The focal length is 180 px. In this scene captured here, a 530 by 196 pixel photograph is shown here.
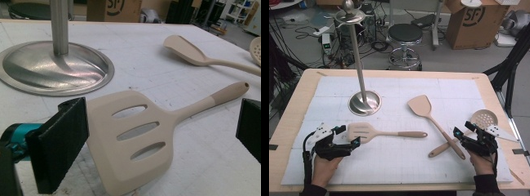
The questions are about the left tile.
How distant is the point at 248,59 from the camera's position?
47.7cm

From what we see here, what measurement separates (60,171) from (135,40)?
365mm

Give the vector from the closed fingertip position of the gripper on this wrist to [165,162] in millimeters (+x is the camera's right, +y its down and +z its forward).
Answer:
(10, 47, 36)

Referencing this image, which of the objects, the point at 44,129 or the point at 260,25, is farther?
the point at 260,25

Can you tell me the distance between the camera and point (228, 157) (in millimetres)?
179

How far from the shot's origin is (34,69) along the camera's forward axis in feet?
0.736

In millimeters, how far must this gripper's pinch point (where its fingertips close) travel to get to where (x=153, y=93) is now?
135

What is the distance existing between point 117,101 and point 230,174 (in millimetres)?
129

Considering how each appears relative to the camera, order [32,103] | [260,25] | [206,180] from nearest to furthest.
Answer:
[206,180] → [32,103] → [260,25]

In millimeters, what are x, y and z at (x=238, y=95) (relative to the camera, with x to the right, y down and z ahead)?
(171, -5, 266)

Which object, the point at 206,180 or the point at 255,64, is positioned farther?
the point at 255,64

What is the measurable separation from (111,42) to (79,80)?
16.2 cm

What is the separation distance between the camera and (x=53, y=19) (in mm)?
219

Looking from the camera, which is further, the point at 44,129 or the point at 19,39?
the point at 19,39

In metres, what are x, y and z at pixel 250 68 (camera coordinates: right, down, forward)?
(0.246, -0.059, 0.340)

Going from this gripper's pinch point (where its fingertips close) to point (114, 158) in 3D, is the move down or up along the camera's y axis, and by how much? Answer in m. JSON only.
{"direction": "down", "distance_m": 0.033}

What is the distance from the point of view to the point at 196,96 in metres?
0.264

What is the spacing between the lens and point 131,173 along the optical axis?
12.8 centimetres

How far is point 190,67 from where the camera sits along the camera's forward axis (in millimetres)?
342

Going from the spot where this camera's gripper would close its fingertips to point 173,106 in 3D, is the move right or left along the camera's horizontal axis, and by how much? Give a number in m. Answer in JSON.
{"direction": "right", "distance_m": 0.038}

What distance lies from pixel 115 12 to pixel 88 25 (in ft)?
4.983

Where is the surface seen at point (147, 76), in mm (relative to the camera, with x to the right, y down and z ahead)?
(27, -34, 281)

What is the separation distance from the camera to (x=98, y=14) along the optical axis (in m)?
1.762

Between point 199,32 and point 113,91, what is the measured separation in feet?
1.628

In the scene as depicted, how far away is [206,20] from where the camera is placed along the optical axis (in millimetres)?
3115

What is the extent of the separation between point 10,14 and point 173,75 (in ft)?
3.527

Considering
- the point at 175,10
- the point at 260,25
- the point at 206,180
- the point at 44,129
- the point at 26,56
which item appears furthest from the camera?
the point at 260,25
